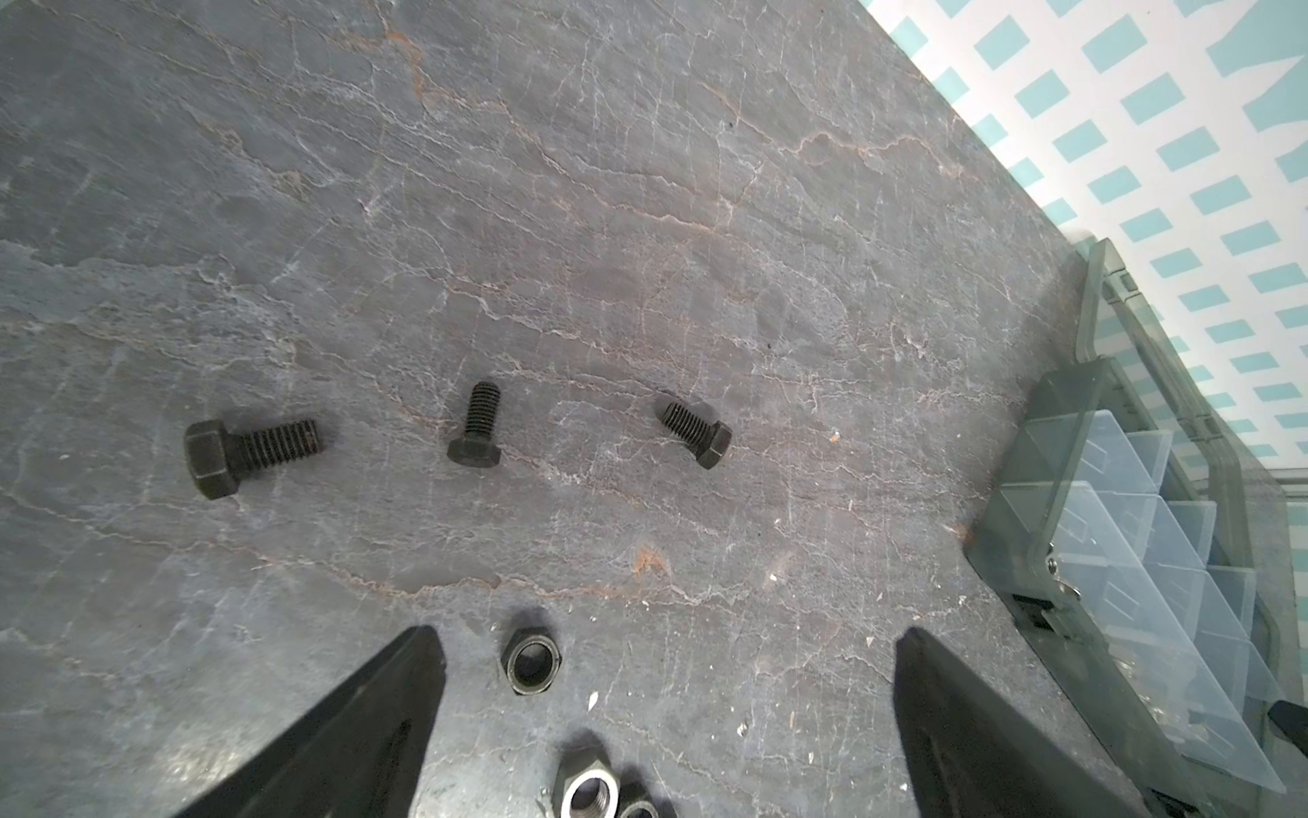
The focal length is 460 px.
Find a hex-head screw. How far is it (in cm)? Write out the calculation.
Position in the image: (470, 450)
Edge pixels: (473, 387), (473, 467)
Span in pixels = 467 − 387 = 80 px
Physical span ≈ 3.2 cm
Depth = focal length × physical span / span in pixels = 460 × 3.2 / 80 = 18.4 cm
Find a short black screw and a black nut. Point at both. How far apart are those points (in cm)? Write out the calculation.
Short black screw: at (706, 438), depth ≈ 23.1 cm
Black nut: at (533, 657), depth ≈ 19.1 cm
Offset across the image ≈ 11.2 cm
Depth offset = 23.1 − 19.1 = 4.0 cm
Straight-line distance = √(offset across the image² + depth offset²) = √(11.2² + 4.0²) = 11.9 cm
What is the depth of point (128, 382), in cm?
15.6
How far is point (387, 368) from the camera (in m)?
0.189
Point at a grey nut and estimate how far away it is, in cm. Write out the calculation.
Position in the image: (588, 782)
Edge pixels: (555, 784), (617, 784)
Span in pixels = 617 − 555 = 62 px
Physical span ≈ 2.5 cm
Depth = focal length × physical span / span in pixels = 460 × 2.5 / 62 = 18.5 cm
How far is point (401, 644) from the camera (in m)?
0.089
